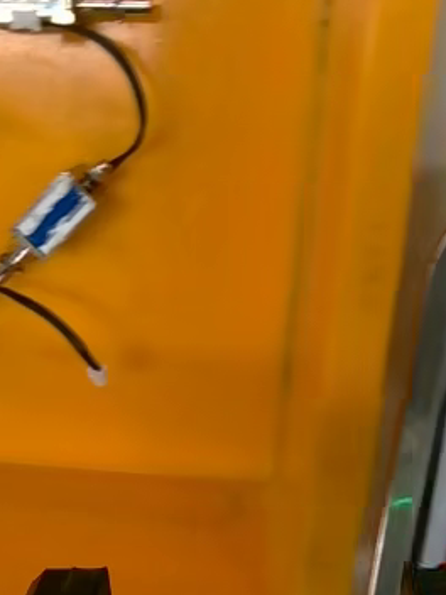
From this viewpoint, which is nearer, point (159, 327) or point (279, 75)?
point (279, 75)

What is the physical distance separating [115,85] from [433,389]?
14.5cm

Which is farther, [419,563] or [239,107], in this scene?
[419,563]

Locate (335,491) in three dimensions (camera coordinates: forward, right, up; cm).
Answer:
(18.9, 3.2, -5.5)

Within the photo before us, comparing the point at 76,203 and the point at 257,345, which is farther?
the point at 257,345

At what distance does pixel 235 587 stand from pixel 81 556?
0.053 m

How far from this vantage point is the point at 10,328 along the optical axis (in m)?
0.250

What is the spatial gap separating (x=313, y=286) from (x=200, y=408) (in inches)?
2.71

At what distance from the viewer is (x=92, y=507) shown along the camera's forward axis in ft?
0.822

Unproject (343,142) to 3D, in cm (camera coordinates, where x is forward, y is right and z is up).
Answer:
(16.8, 3.1, 4.0)

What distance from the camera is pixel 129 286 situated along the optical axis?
241 mm

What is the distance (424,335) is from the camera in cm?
21.1

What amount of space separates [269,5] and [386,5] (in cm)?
7.1

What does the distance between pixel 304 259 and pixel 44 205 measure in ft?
0.295

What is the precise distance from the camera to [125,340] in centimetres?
24.8

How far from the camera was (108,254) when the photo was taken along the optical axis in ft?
0.780

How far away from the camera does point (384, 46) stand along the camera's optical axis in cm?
15.0

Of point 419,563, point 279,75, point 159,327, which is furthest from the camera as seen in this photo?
point 419,563

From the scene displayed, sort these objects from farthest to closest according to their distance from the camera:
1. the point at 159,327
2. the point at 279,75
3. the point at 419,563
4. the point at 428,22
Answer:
the point at 419,563
the point at 159,327
the point at 279,75
the point at 428,22

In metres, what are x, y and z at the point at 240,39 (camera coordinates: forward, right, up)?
(0.212, 0.006, 0.084)

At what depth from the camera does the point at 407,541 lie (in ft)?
0.775

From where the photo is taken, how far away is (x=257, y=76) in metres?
0.216

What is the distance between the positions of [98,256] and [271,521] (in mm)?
115
